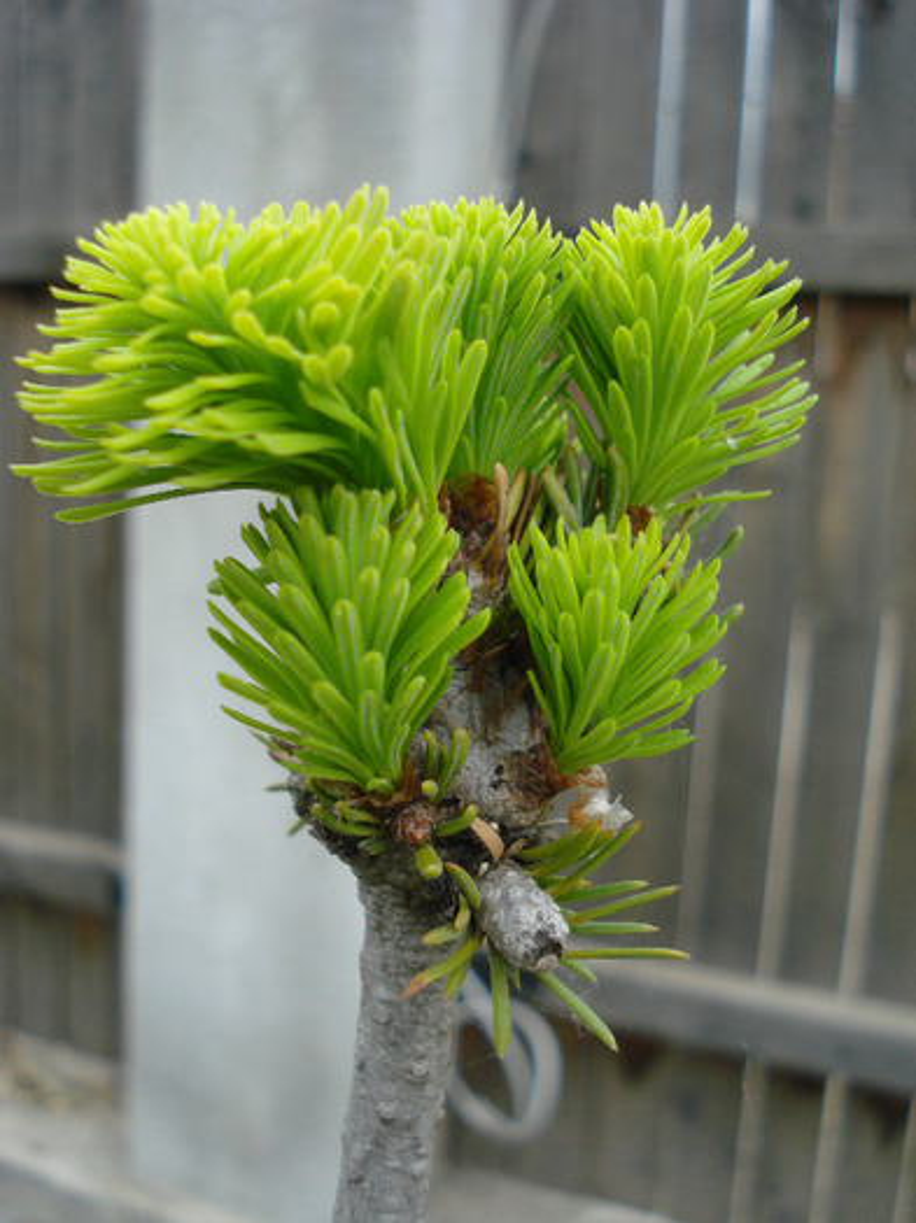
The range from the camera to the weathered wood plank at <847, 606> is 1.67 m.
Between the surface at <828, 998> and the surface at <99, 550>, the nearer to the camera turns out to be the surface at <828, 998>.
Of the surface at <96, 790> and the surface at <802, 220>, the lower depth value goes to the surface at <802, 220>.
